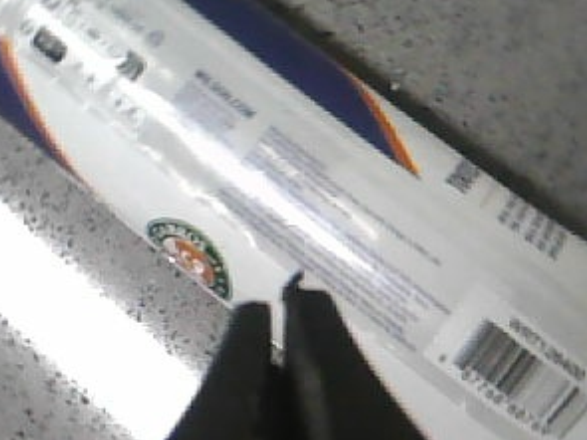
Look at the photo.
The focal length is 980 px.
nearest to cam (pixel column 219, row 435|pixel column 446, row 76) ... pixel column 219, row 435
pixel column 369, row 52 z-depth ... 32.4 cm
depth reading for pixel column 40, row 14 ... 25.5 cm
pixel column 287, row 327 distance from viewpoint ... 11.0 cm
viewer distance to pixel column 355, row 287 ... 24.7 cm
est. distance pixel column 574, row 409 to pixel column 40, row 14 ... 16.6 cm
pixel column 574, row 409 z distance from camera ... 24.2 cm
